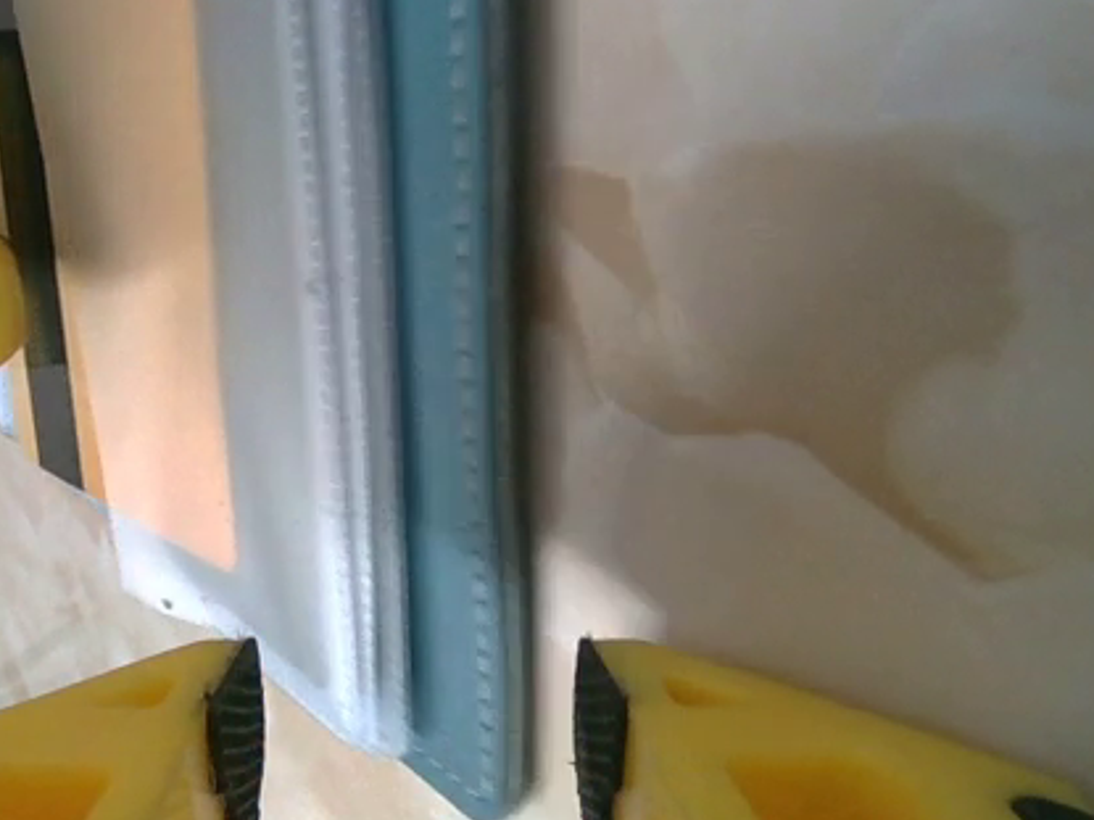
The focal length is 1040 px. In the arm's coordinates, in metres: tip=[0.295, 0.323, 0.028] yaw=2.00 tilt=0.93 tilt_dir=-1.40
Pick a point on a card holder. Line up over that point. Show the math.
Card holder: at (454, 183)
Going straight down, the gripper lands at: (516, 644)
Gap right in the picture ~ -0.005 m
Gap up in the picture ~ 0.045 m
Picture right, in the arm's axes = (cos(yaw), sin(yaw)) = (cos(2.00), sin(2.00)) = (-0.416, 0.909)
Picture up, in the arm's axes = (-sin(yaw), cos(yaw)) = (-0.909, -0.416)
Move = gap right * picture right + gap up * picture up = -0.005 * (-0.416, 0.909) + 0.045 * (-0.909, -0.416) = (-0.039, -0.023) m
New position = tip + move = (0.295, 0.323) + (-0.039, -0.023) = (0.256, 0.300) m
Distance to move = sqrt((-0.039)**2 + (-0.023)**2) = 0.045 m
Lined up to begin with (within 0.02 m)? 0.045 >= 0.02, so no
